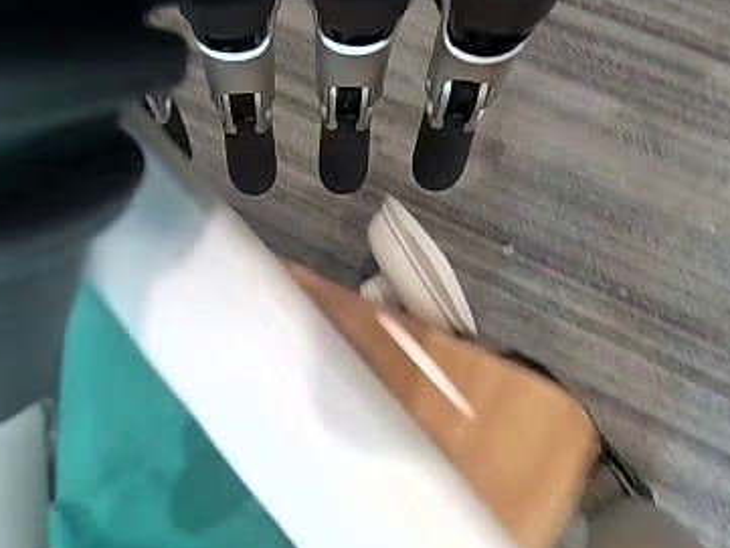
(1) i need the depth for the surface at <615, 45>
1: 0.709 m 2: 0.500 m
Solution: 1
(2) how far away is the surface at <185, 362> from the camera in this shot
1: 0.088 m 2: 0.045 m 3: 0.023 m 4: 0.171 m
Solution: 1
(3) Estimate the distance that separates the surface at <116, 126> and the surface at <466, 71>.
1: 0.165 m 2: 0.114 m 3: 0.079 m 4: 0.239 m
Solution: 2
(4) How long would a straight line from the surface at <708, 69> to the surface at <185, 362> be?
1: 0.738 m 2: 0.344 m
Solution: 1
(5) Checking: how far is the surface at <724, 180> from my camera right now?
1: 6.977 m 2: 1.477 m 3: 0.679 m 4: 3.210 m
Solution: 3
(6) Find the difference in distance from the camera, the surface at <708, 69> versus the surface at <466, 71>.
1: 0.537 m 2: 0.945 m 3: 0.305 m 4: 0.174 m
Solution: 1
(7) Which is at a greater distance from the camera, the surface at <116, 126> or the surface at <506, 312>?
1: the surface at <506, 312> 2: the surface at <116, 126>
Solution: 1
